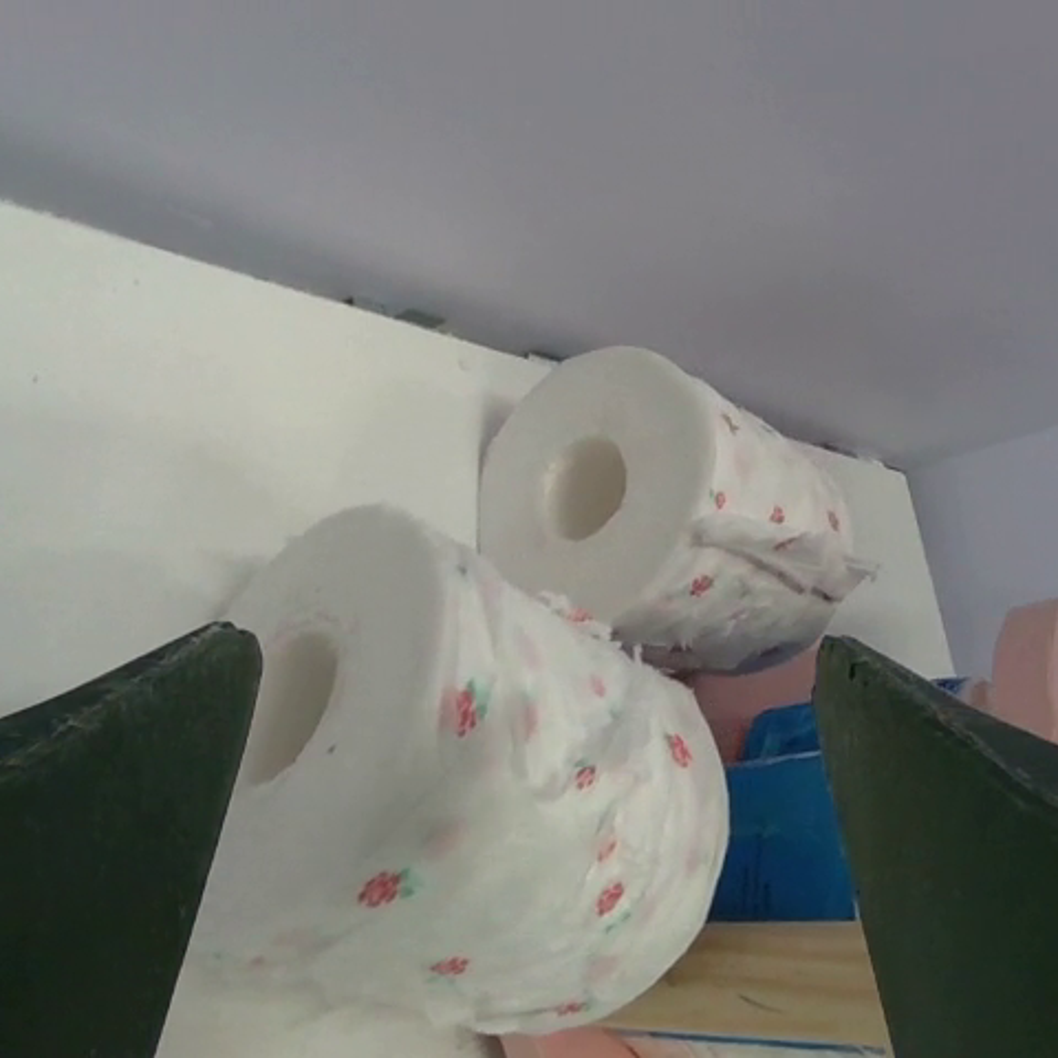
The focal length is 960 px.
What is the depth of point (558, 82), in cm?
28.3
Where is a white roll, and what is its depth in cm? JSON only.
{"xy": [662, 516], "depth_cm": 32.2}
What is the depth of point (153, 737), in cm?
11.3
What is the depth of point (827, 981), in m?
0.241
